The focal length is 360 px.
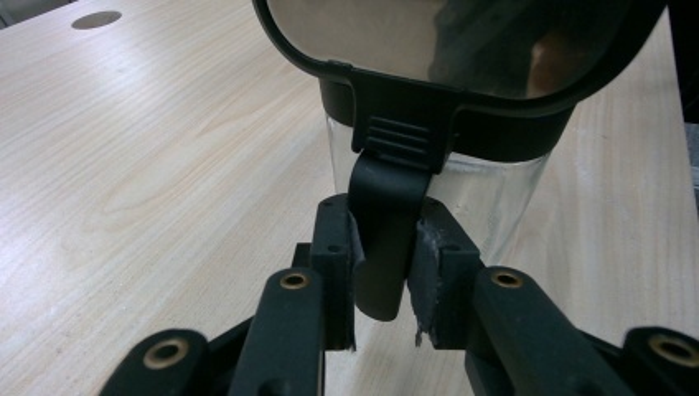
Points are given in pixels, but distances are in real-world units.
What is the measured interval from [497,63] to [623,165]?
176mm

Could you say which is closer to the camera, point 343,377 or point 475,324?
point 475,324

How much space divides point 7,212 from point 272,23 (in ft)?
0.665

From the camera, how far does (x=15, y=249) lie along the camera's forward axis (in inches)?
6.65

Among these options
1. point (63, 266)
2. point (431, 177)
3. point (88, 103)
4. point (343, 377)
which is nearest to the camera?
point (431, 177)

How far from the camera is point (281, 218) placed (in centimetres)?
17.5

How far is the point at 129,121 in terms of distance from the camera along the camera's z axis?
0.779ft

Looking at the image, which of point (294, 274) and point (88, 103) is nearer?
point (294, 274)

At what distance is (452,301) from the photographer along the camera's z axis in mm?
74

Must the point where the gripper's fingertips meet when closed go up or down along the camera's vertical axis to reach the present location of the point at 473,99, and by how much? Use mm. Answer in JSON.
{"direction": "up", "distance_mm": 26}

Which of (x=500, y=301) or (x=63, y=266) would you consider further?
(x=63, y=266)

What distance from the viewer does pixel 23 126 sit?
0.239 metres

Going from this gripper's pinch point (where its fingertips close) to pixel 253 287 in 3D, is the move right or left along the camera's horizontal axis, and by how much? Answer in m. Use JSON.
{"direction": "left", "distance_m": 0.050}

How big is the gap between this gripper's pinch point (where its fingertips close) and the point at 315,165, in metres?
0.094

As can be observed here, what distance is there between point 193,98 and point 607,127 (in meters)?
0.270

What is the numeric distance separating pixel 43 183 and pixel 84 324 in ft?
0.344

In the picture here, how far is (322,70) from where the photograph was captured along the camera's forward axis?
0.077 m

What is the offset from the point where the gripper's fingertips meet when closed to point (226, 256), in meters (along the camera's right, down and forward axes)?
(-0.065, 0.019, 0.048)

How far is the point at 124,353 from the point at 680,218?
0.804ft

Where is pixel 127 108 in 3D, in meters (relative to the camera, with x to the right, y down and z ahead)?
(-0.156, -0.063, 0.249)

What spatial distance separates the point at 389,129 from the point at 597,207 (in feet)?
0.489

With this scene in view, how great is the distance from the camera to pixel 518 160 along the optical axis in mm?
80

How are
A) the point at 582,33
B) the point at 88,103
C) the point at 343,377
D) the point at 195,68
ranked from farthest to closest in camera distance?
the point at 195,68, the point at 88,103, the point at 343,377, the point at 582,33

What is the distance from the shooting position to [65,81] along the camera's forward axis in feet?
0.917

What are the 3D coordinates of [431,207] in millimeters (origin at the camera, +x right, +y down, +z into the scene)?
(20, 2, 88)

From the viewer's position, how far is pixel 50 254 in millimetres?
166

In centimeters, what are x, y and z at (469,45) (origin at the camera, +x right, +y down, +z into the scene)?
(2.1, -2.7, 6.2)
